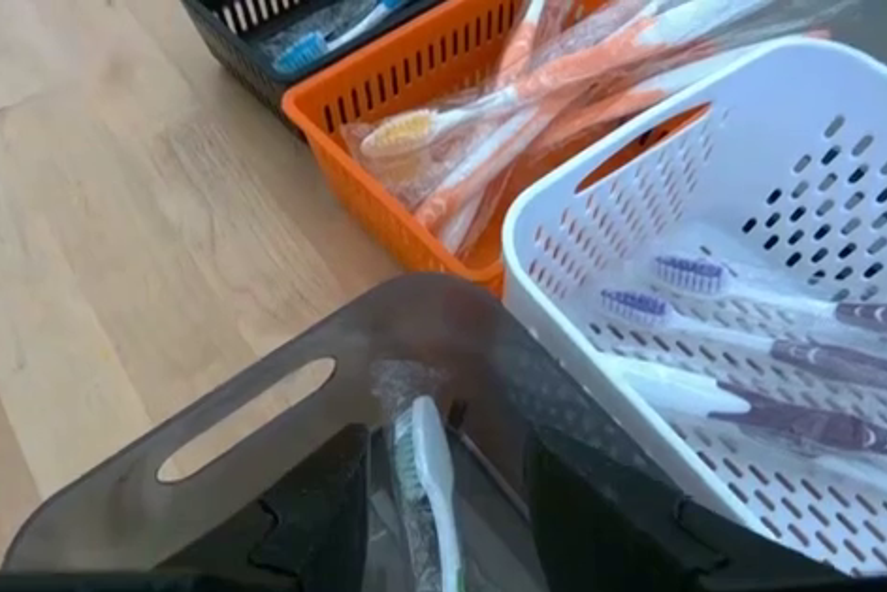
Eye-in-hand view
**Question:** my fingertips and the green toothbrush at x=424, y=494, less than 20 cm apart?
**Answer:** yes

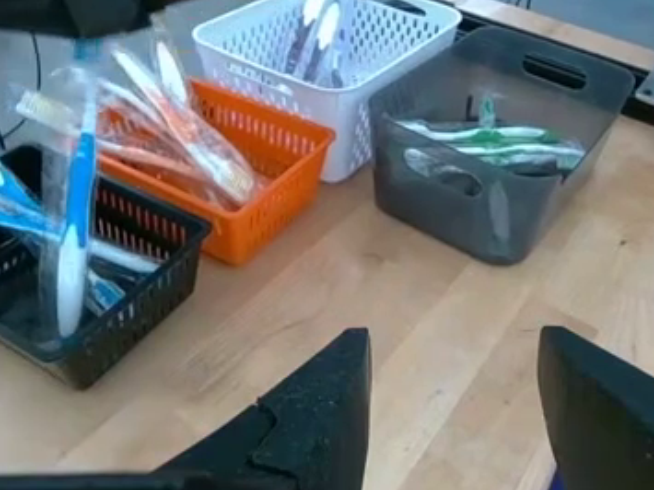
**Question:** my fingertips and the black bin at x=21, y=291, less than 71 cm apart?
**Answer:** yes

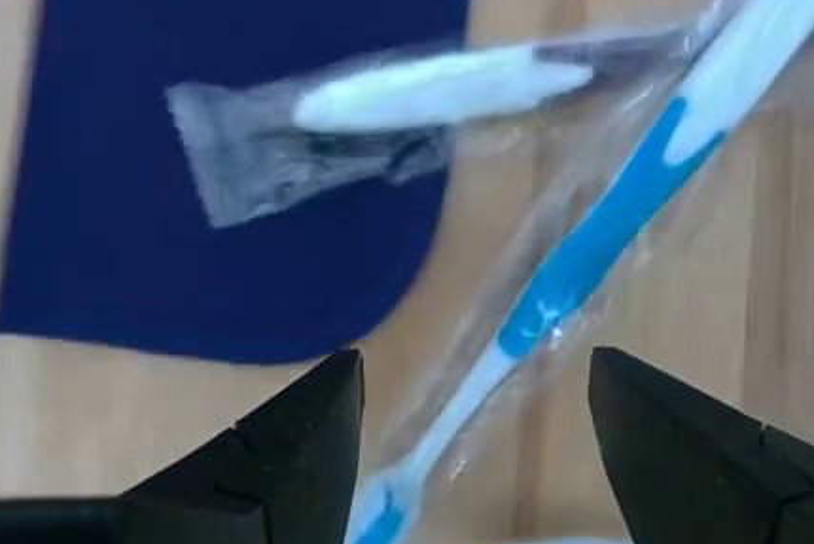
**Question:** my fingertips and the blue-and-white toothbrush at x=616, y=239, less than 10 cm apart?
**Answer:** yes

